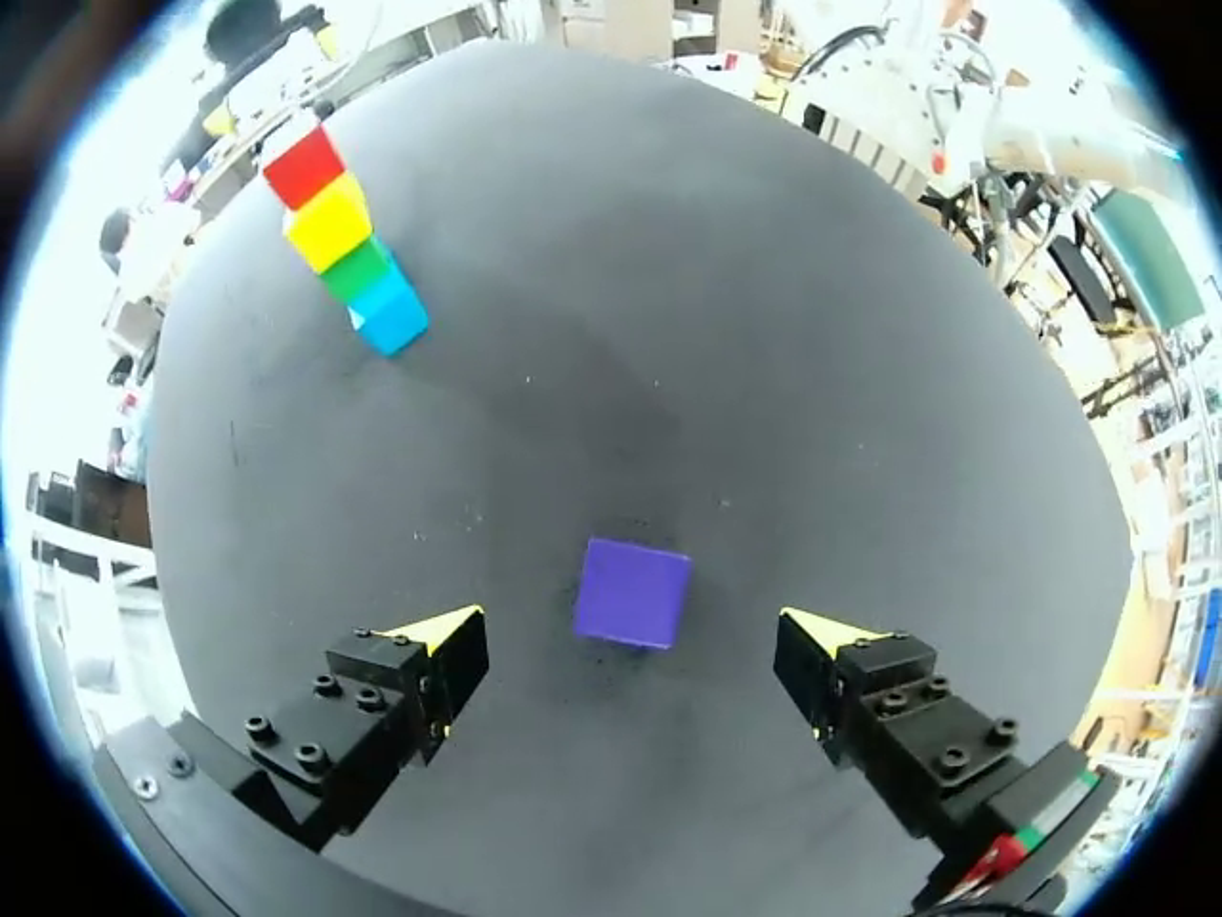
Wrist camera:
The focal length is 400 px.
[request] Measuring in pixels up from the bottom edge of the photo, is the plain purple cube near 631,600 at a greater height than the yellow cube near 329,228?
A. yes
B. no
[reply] B
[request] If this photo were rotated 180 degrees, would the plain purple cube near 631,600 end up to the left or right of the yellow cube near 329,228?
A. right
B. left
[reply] B
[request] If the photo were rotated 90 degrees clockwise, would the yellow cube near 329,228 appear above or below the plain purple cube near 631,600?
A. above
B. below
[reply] A
